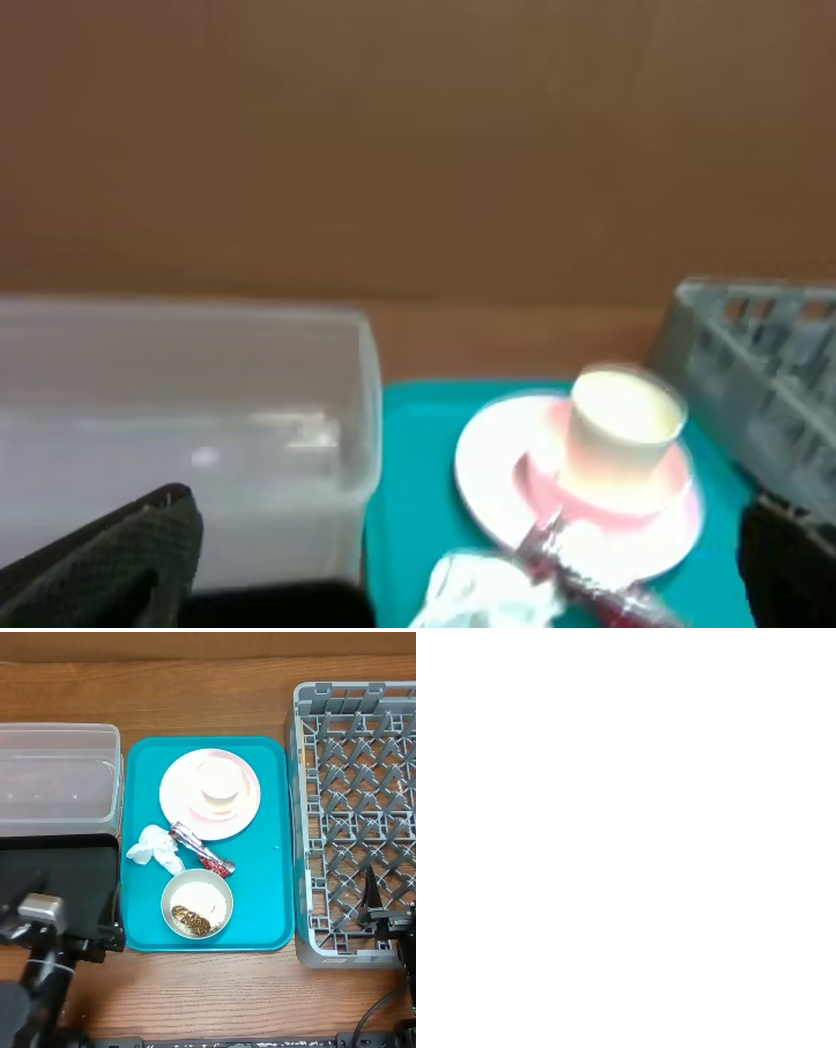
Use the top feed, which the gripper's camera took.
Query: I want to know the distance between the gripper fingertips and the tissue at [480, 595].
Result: 8.9 in.
